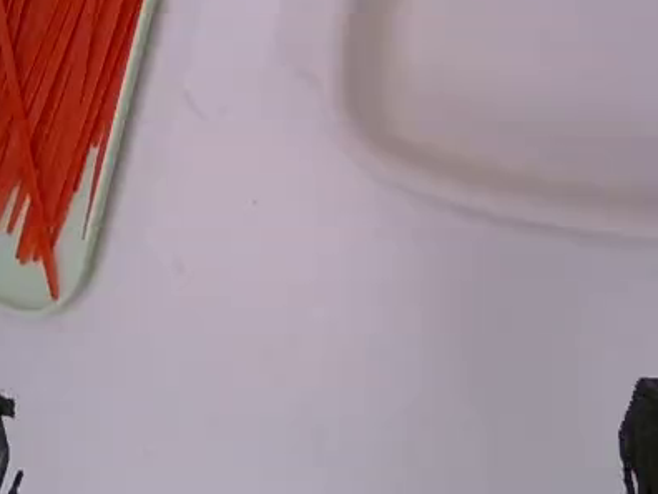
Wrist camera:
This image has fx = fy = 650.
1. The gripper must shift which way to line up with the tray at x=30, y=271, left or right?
Left
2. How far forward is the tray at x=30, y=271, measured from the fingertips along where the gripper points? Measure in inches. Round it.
9 in
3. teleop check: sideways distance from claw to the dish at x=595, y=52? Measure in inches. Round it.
Right: 5 in
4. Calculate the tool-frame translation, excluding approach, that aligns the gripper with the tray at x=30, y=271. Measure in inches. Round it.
Left: 6 in; down: 5 in
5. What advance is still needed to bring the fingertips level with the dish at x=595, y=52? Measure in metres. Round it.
0.21 m
